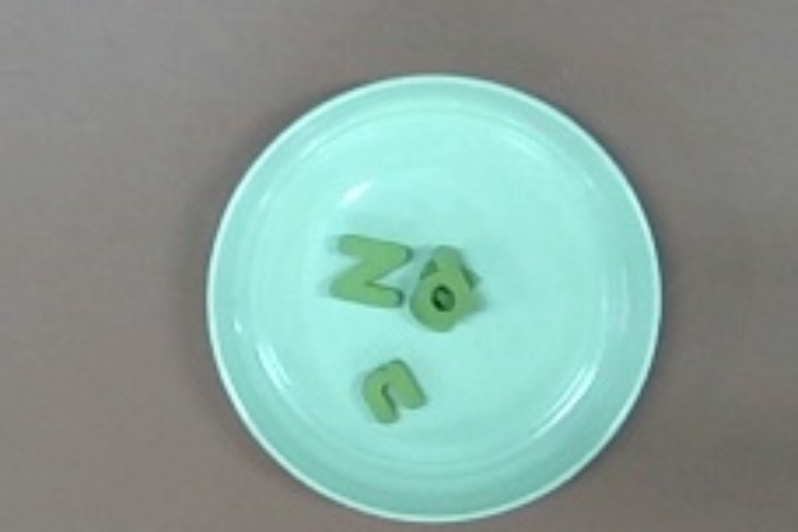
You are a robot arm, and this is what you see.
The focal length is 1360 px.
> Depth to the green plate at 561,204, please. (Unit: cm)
61.1 centimeters
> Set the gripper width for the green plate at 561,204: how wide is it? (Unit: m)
0.201 meters
